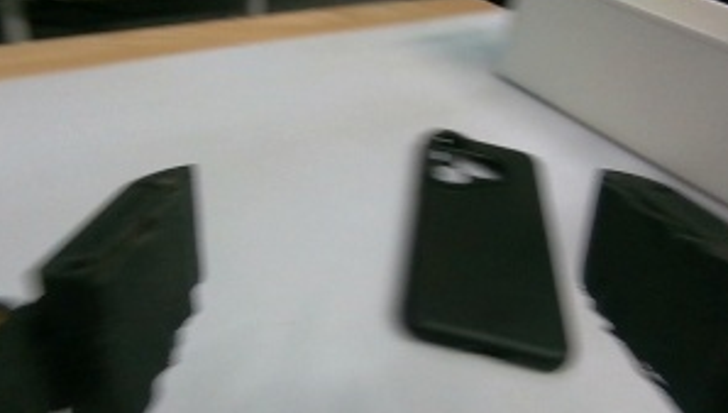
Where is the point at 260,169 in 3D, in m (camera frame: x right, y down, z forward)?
(-0.060, -0.021, 0.305)

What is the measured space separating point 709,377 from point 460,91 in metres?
0.372

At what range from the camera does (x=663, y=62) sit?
0.351 metres

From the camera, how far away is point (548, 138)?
39.1 centimetres

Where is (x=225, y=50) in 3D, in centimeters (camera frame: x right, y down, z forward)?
(-11.1, -12.6, 41.7)

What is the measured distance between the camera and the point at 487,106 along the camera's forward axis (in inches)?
16.29

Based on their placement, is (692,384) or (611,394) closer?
(692,384)

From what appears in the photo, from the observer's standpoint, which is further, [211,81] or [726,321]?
[211,81]

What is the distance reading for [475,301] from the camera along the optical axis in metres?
0.241

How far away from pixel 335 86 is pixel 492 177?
0.142 meters

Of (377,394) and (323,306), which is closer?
(377,394)

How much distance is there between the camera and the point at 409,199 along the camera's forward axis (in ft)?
1.006

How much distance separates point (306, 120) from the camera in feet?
1.159

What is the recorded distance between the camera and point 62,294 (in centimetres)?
6.1

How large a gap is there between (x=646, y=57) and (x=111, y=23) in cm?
193.5

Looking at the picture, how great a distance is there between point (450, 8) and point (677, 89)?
1.103 ft

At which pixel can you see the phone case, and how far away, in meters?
(487, 250), 0.269 meters

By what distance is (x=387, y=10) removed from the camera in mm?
598
